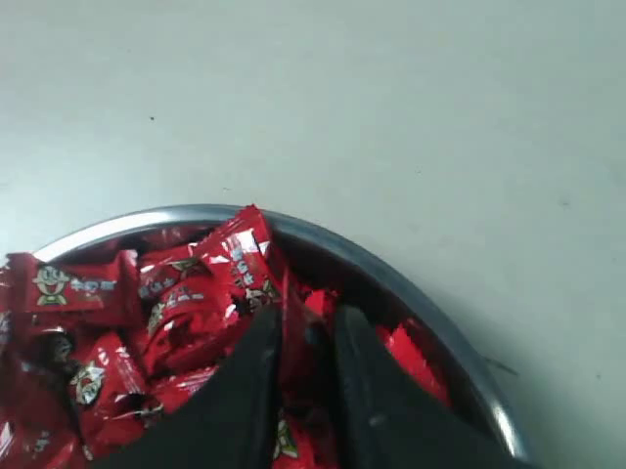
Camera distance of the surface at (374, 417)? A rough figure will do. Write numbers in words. Seven centimetres.
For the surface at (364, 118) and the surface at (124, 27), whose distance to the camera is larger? The surface at (124, 27).
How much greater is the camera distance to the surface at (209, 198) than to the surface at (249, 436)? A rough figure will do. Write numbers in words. Sixteen centimetres.
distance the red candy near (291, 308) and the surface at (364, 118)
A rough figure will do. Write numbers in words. Fourteen centimetres.
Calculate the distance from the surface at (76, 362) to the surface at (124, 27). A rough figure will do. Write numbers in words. Eighteen centimetres.
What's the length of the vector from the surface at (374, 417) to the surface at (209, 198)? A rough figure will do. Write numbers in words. Seventeen centimetres.
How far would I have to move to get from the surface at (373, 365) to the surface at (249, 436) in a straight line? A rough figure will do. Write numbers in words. Three centimetres.
